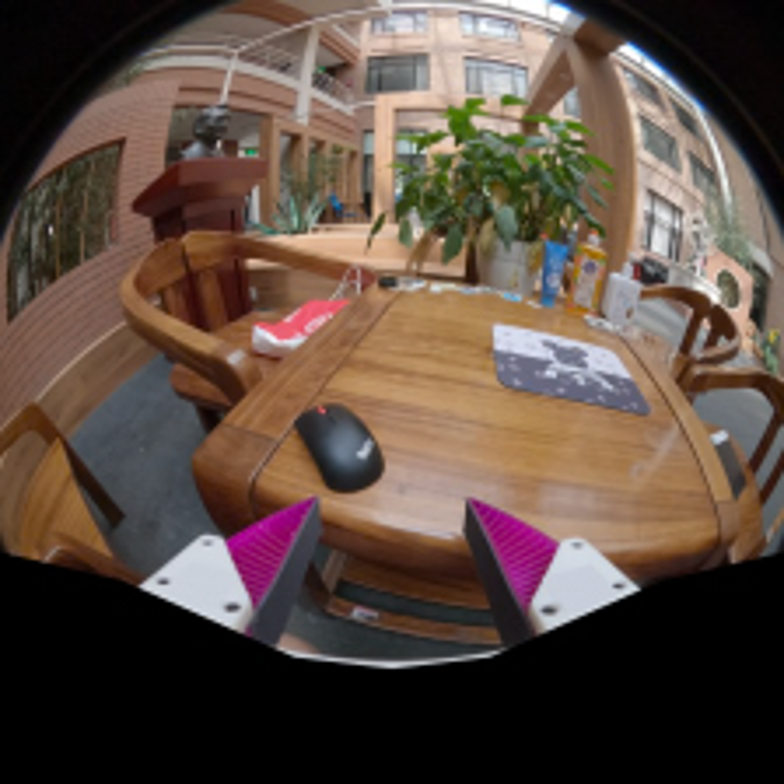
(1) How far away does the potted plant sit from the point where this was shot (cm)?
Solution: 86.2
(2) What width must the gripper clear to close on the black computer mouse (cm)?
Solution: 5.0
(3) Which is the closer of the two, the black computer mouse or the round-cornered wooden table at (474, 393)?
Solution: black computer mouse
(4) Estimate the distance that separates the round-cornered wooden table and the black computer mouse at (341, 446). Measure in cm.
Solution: 18.0
